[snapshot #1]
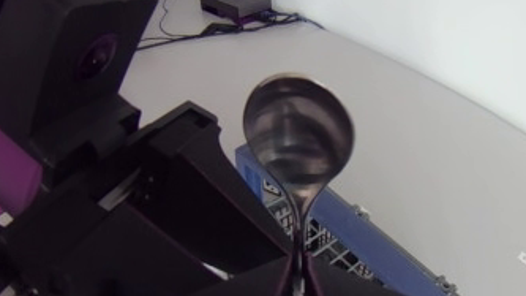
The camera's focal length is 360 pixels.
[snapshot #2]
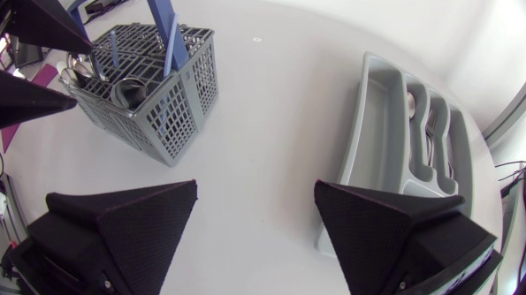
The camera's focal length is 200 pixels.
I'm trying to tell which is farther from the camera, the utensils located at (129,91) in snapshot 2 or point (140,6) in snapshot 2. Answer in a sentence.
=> I think point (140,6) in snapshot 2.
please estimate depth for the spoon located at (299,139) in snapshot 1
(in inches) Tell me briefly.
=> Approximately 4in.
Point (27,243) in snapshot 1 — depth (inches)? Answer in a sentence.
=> I'd say 3in.
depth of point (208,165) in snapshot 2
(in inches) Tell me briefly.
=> Approximately 10in.
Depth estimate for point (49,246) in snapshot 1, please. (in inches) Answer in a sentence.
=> Its depth is about 3in.
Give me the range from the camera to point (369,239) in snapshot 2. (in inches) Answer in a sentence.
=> I'd say 2in.
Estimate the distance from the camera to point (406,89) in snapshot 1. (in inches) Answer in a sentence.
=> I'd estimate 27in.
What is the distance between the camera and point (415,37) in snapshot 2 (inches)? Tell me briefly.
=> 17in from the camera.
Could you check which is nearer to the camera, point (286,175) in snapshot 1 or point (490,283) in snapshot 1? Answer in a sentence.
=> It's point (286,175) in snapshot 1.
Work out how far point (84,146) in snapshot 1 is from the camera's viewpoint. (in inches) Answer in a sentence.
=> That's 4in.
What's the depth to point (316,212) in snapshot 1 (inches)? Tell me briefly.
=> About 8in.
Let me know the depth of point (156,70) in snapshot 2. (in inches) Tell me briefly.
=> 7in, roughly.
